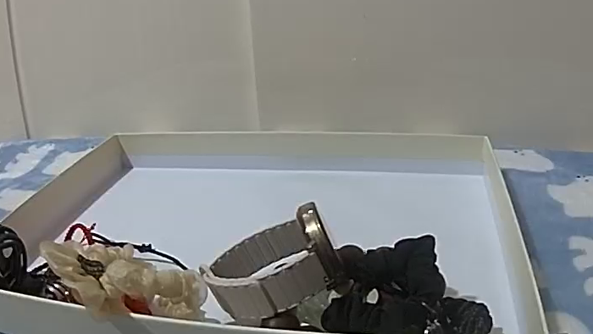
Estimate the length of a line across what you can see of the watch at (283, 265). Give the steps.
Actual size ≈ 6.1 cm
Edge pixels: (218, 303), (330, 238)
Size in the image = sqrt((330 - 218)^2 + (303 - 238)^2) = 129 px
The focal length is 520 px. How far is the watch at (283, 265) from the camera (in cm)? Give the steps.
Depth = focal length * actual size / size in the image = 520 * 6.1 / 129 = 24.6 cm
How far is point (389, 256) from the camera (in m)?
0.248
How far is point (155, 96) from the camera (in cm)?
52.5
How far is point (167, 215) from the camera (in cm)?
37.1
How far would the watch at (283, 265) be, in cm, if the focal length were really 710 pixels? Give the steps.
Depth = focal length * actual size / size in the image = 710 * 6.1 / 129 = 33.6 cm
